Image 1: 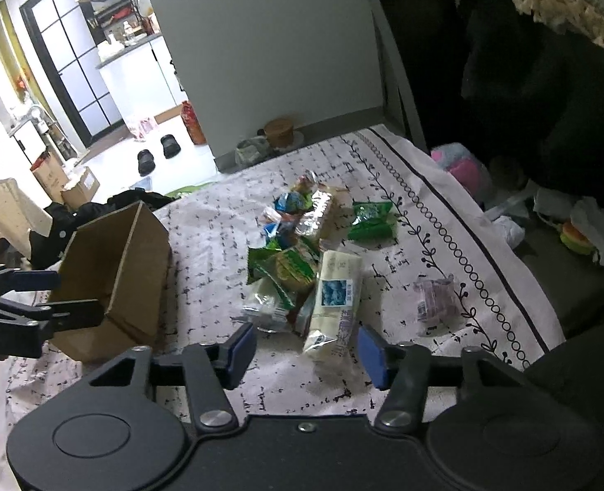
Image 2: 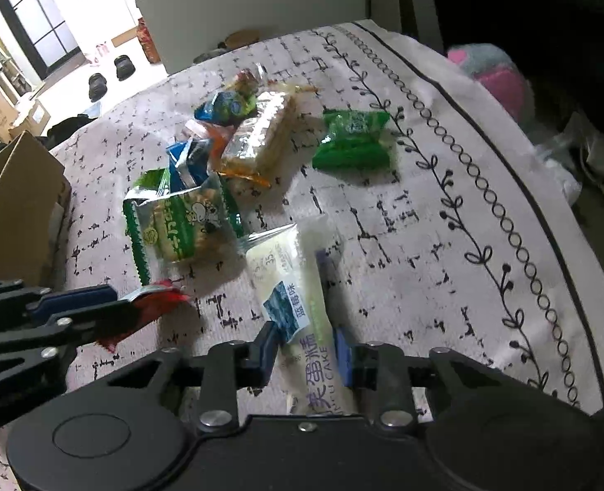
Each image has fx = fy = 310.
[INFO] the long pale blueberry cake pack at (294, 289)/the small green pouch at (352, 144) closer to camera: long pale blueberry cake pack
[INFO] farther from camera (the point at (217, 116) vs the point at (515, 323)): point at (217, 116)
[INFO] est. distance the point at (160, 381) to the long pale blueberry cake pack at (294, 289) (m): 0.08
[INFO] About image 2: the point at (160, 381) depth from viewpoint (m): 0.07
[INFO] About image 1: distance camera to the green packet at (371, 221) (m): 0.37
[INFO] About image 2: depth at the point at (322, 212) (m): 0.20
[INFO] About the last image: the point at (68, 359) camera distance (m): 0.10
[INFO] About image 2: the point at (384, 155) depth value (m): 0.20
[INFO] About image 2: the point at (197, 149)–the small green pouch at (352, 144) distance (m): 0.11
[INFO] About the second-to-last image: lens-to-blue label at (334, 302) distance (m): 0.30
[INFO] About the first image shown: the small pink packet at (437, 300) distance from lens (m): 0.28
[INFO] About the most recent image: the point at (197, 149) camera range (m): 0.21
